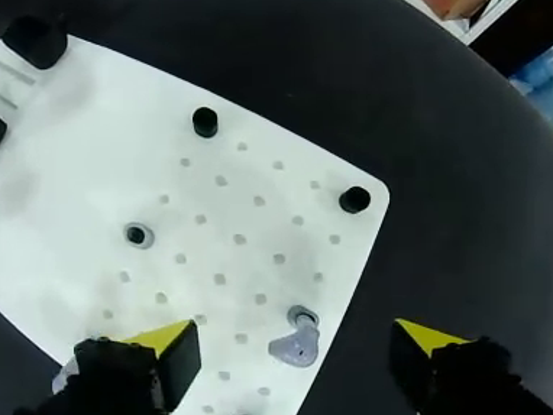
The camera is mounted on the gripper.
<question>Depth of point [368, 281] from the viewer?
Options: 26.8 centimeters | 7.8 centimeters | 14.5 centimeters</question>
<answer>14.5 centimeters</answer>
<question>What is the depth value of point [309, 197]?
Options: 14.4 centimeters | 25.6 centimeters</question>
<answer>14.4 centimeters</answer>
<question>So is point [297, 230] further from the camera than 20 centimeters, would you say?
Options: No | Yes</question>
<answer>No</answer>
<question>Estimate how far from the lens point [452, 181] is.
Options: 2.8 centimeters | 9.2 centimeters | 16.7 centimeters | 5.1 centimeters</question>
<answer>16.7 centimeters</answer>
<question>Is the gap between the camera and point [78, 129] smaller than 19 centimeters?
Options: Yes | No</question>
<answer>Yes</answer>
